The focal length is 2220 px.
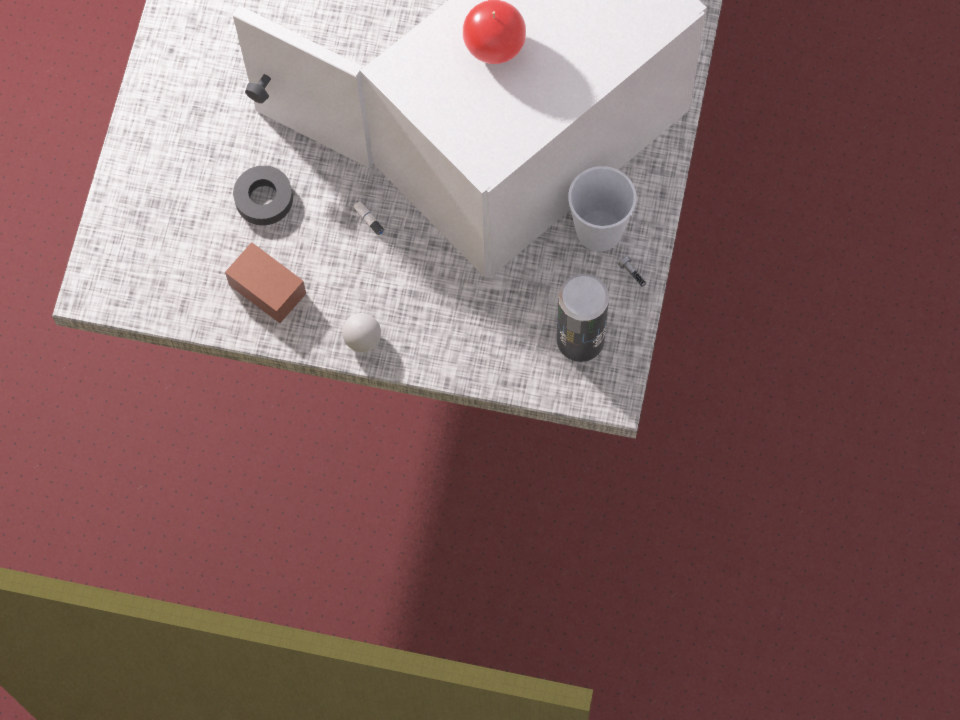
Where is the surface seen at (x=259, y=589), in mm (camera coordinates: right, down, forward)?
(-304, 316, 3055)

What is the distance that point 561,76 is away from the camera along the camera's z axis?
91.20 inches

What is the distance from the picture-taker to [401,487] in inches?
122.14

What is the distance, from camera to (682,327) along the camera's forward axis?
125.14 inches

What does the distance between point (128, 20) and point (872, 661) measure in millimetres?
1455

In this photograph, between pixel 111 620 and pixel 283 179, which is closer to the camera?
pixel 111 620

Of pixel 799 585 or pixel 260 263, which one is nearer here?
pixel 260 263

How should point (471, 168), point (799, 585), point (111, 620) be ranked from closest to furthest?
point (111, 620)
point (471, 168)
point (799, 585)

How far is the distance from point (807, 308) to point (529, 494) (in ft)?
1.60

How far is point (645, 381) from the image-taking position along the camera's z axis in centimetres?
244.0

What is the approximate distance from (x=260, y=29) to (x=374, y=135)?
0.616 ft

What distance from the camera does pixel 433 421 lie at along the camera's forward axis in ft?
10.29

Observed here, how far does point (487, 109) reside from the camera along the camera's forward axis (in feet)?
7.56

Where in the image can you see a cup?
(601, 206)

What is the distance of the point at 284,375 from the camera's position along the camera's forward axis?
3163 mm

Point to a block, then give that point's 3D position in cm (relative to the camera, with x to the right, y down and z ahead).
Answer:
(265,282), at (-23.7, -8.6, 244.6)

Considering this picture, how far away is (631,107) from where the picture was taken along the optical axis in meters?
2.40

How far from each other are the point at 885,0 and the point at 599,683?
1.14 m

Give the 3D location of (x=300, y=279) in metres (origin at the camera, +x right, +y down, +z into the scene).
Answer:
(-0.198, -0.089, 2.446)
